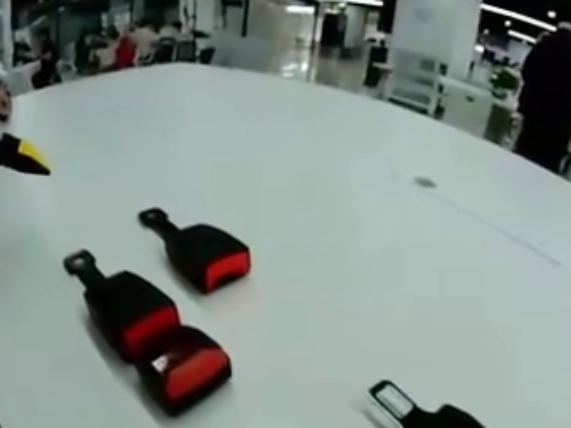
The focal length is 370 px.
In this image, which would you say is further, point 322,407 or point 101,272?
point 101,272

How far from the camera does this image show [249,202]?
0.455 metres

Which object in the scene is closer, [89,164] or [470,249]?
[470,249]

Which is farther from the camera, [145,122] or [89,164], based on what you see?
[145,122]

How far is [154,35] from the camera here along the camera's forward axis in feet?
16.054

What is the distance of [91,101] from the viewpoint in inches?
38.97

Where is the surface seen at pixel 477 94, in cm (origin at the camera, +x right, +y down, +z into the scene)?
(159.5, -106.5, 271.4)

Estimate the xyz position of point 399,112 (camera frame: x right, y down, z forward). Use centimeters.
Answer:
(36.2, -33.7, 112.6)

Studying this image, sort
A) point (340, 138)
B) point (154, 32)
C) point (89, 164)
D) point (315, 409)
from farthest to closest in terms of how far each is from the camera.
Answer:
1. point (154, 32)
2. point (340, 138)
3. point (89, 164)
4. point (315, 409)

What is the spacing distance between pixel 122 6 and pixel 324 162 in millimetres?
6128

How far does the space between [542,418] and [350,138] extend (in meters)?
0.641

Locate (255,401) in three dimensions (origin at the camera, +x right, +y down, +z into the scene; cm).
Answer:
(-1.9, 12.0, 21.6)

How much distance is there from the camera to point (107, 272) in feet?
1.024

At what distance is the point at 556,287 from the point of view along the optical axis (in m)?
0.375

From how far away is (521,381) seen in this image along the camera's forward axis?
24.4 centimetres

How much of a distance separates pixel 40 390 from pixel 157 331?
99 mm

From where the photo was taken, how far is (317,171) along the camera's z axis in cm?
57.2

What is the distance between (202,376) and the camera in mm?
203

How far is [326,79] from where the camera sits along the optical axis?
4.977m

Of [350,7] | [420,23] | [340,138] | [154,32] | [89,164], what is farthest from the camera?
[350,7]

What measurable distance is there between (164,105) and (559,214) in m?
0.956

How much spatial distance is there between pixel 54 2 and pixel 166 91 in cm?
534.7

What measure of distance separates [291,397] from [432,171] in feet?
1.794
